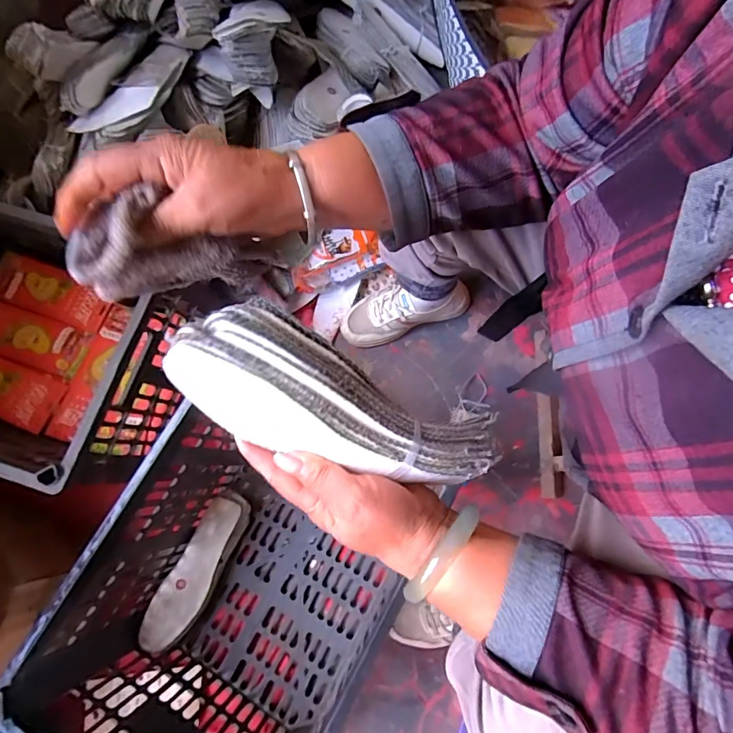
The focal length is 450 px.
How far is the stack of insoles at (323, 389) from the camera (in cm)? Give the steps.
Edge pixels: (178, 331), (478, 478)
True size ≈ 21.9 cm
Size in pixels = √((478 − 178)² + (478 − 331)²) = 334 px
Depth = focal length × true size / size in pixels = 450 × 21.9 / 334 = 29.5 cm
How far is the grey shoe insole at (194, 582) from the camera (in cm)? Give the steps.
Edge pixels: (243, 497), (148, 653)
True size ≈ 29.3 cm
Size in pixels = √((243 − 148)² + (653 − 497)²) = 183 px
Depth = focal length × true size / size in pixels = 450 × 29.3 / 183 = 72.0 cm
